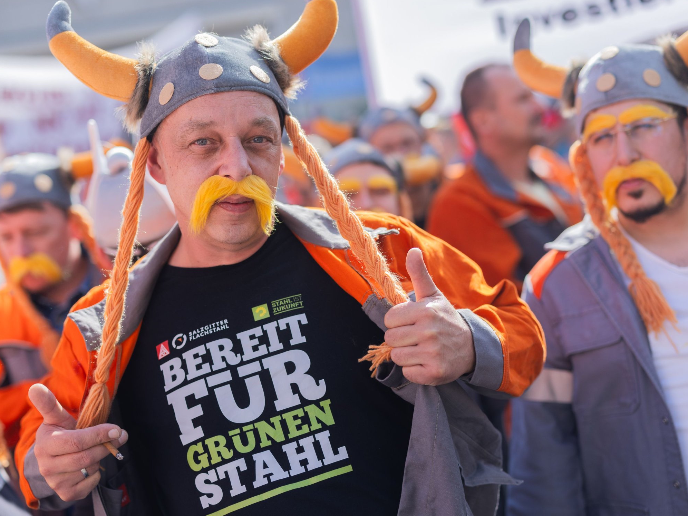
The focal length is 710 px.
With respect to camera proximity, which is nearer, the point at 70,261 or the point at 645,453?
the point at 645,453

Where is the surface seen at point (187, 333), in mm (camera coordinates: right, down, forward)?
(-452, 219, 2064)

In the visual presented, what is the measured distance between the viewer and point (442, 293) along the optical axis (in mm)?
1788

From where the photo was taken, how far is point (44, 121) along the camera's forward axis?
6.18 metres

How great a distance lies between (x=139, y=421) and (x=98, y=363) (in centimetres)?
26

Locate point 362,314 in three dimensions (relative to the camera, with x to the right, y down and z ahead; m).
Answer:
(0.05, 0.16, 2.06)

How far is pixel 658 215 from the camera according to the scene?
2522 millimetres

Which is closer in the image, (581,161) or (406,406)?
(406,406)

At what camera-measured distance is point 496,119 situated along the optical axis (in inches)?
184

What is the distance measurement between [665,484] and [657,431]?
0.54ft

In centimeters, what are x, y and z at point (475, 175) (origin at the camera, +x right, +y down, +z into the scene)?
(80, -50, 433)

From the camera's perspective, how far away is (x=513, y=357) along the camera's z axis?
189cm

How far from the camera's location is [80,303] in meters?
2.17

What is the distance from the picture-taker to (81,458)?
179cm

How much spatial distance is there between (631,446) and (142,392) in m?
1.59

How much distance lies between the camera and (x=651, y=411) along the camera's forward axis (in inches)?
92.0

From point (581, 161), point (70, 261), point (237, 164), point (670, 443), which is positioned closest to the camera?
point (237, 164)

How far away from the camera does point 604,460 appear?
95.5 inches

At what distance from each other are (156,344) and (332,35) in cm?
108

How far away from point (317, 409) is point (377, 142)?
371 centimetres

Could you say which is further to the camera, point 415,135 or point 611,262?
point 415,135

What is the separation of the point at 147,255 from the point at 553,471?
1.54m

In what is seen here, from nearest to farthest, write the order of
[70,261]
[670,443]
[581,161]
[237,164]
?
1. [237,164]
2. [670,443]
3. [581,161]
4. [70,261]
